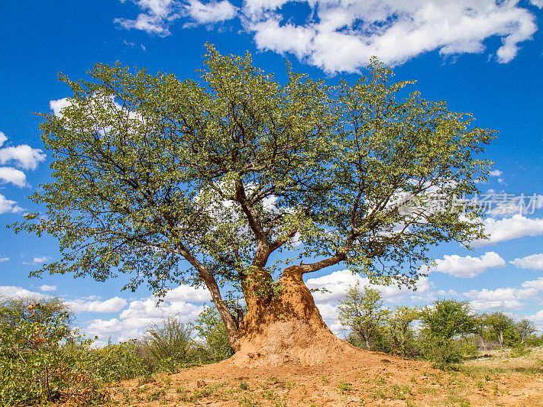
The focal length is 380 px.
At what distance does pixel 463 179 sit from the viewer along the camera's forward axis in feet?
47.3

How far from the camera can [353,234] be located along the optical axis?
48.0 ft

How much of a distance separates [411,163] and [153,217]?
9.68 meters

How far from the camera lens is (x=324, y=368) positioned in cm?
1185

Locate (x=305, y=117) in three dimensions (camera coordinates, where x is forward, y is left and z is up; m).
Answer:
(14.24, -1.26, 3.27)

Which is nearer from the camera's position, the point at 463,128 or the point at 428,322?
the point at 463,128

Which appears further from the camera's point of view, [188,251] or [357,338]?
[357,338]

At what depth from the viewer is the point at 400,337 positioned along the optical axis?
22301 millimetres

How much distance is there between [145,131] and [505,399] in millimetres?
13679

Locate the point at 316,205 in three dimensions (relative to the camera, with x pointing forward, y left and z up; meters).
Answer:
(15.42, -1.83, -0.06)

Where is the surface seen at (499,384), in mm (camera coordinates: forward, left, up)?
(10326, -6160, -4886)

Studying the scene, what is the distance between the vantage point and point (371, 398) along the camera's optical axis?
9.03 metres

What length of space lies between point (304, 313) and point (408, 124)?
816cm

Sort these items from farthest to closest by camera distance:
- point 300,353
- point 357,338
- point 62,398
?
point 357,338
point 300,353
point 62,398

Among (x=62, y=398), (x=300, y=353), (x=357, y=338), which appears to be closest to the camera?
(x=62, y=398)

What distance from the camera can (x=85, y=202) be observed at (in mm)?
13326

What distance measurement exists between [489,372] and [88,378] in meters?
12.0

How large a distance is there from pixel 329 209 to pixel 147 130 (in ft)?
25.2

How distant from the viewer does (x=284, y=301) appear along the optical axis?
13.7m

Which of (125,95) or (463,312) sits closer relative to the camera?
(125,95)

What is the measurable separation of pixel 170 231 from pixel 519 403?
1114 centimetres

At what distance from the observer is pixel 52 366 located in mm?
8550

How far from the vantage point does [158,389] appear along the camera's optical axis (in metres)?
9.80
